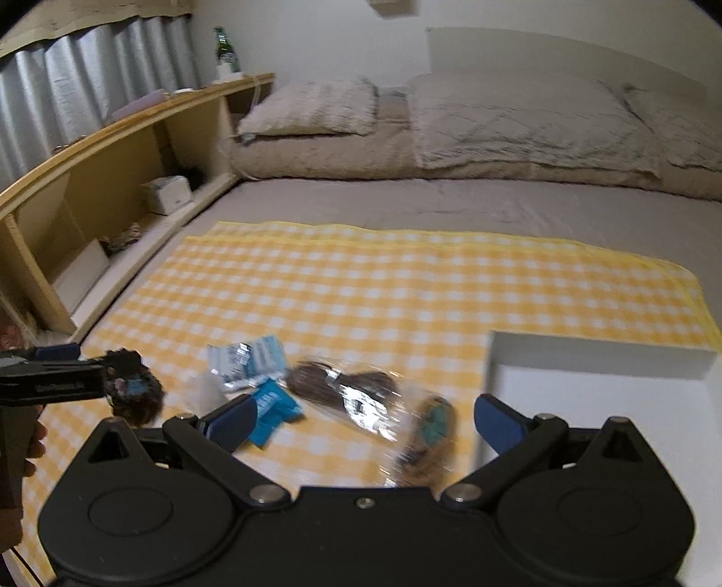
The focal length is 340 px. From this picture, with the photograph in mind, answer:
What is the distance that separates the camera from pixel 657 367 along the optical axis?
10.84 inches

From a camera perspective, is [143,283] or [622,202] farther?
[622,202]

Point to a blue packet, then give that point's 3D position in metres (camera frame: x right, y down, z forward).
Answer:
[271,411], at (-0.101, 0.099, 0.325)

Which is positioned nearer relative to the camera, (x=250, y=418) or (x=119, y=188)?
(x=250, y=418)

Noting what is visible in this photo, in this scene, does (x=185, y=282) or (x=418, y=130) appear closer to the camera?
(x=185, y=282)

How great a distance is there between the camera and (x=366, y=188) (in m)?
0.755

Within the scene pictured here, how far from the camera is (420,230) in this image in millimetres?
574

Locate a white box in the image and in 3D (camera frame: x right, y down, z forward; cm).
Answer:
(600,361), at (24.9, 5.1, 29.9)

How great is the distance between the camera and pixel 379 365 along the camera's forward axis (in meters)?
0.376

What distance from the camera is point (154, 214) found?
762 millimetres

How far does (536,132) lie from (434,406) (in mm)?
740

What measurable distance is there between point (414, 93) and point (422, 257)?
630 millimetres

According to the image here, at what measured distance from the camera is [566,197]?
0.631 meters

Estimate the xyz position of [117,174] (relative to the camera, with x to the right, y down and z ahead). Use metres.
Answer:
(-0.688, -0.381, 0.663)

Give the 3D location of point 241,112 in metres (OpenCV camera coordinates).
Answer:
(-0.415, -0.653, 0.881)

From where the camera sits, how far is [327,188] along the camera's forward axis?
77.3 cm

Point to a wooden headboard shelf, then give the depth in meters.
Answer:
(136, 181), 0.739 meters

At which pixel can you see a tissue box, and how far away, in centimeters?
[167,194], 70.2 centimeters

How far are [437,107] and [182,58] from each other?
98.8cm

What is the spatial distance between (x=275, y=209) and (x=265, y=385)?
487 millimetres

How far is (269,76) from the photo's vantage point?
940 mm

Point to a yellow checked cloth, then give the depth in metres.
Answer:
(361, 289), 0.481 metres

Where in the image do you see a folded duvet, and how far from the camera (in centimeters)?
(519, 127), 67.9 centimeters
